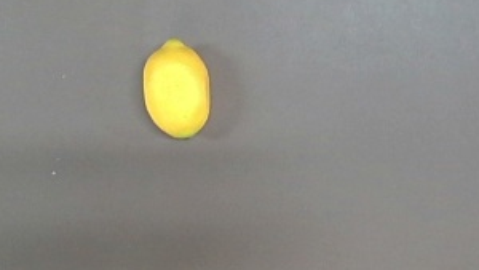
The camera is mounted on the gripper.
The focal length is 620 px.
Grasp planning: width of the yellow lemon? 2.3 inches
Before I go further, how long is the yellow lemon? 3.6 inches
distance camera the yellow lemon 21.8 inches
